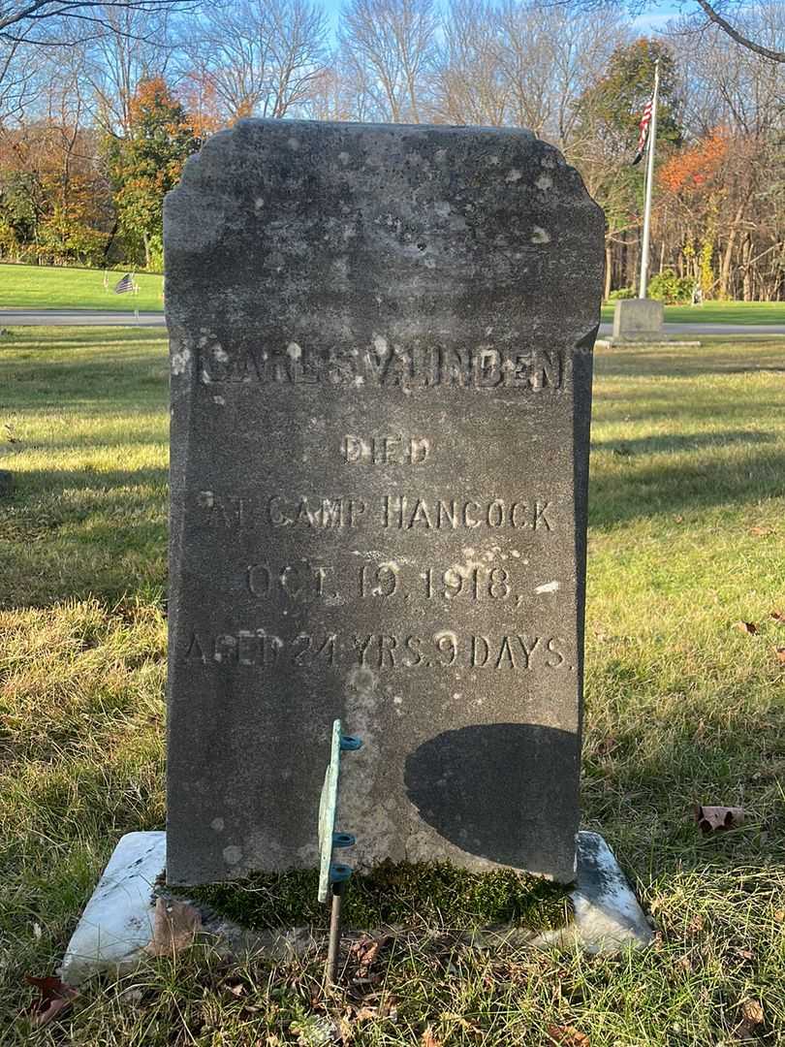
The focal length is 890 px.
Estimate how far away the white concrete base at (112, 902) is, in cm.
232.6
